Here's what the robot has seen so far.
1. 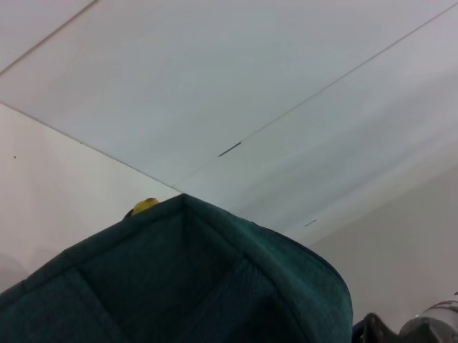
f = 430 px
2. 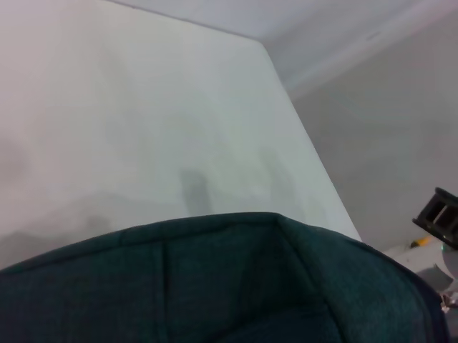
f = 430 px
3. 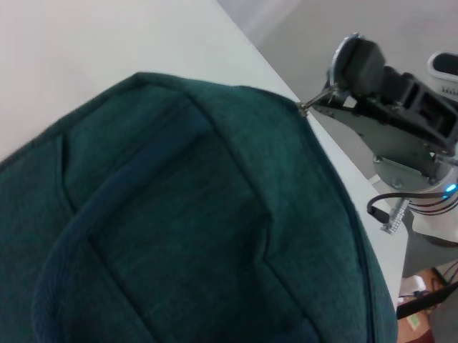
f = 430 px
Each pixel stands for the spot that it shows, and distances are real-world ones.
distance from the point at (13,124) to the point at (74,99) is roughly seven centimetres
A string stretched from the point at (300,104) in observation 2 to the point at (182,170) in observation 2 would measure one hundred fourteen centimetres.
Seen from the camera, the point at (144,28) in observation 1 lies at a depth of forty-three centimetres.
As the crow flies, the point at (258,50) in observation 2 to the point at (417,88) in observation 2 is eighty-two centimetres.
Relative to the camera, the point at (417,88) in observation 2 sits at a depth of one hundred thirty-nine centimetres.
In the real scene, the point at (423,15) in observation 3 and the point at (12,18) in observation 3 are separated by one hundred twenty-three centimetres, point to point.
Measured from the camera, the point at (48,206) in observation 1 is forty-one centimetres away.
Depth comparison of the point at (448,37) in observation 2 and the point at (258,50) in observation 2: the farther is the point at (448,37) in observation 2.
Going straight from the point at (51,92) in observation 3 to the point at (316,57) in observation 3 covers one hundred twenty centimetres.
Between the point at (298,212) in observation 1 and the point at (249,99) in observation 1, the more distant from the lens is the point at (298,212) in observation 1.
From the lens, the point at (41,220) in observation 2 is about thirty-one centimetres away.
